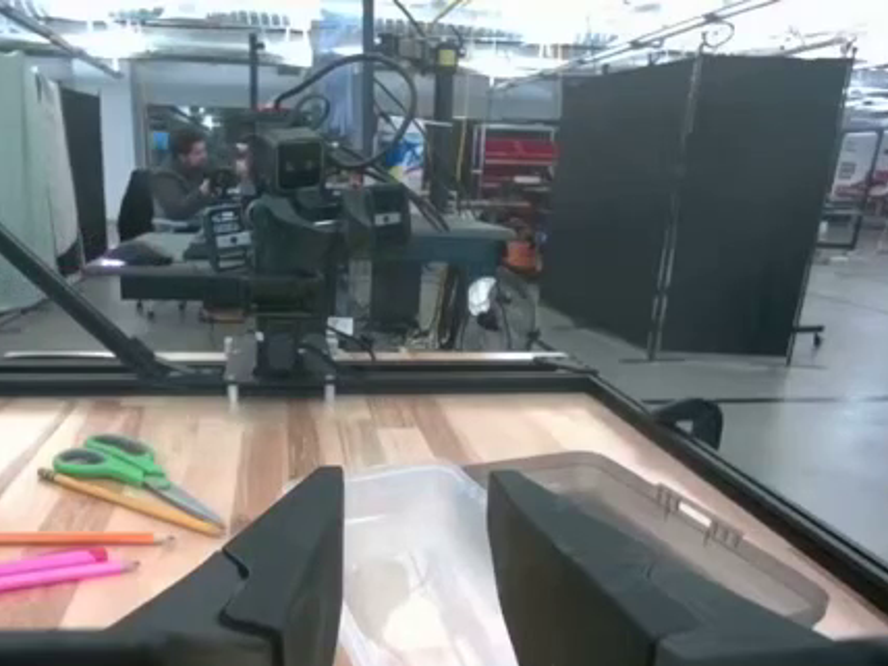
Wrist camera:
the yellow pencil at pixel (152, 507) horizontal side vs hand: left
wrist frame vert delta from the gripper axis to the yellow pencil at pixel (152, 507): 8.2 inches down
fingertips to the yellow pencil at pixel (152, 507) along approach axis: 13.4 inches
